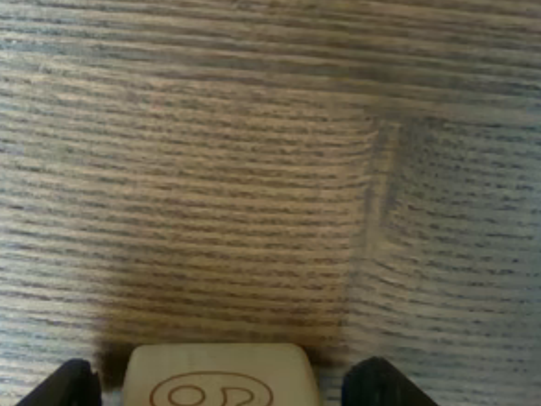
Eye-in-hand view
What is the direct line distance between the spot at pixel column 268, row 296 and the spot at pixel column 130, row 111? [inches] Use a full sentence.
Between the spot at pixel column 268, row 296 and the spot at pixel column 130, row 111, the distance is 1.5 in.
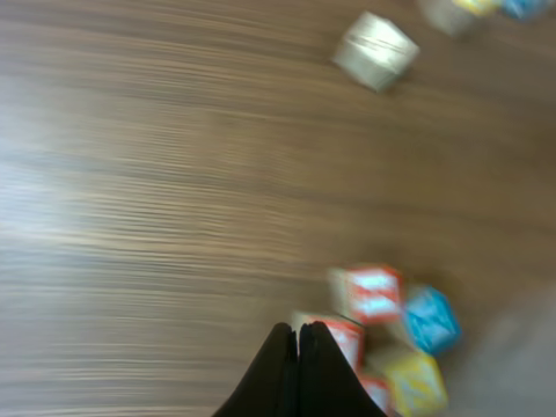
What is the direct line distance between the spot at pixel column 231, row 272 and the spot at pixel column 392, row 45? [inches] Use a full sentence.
Between the spot at pixel column 231, row 272 and the spot at pixel column 392, row 45, the distance is 7.3 in.
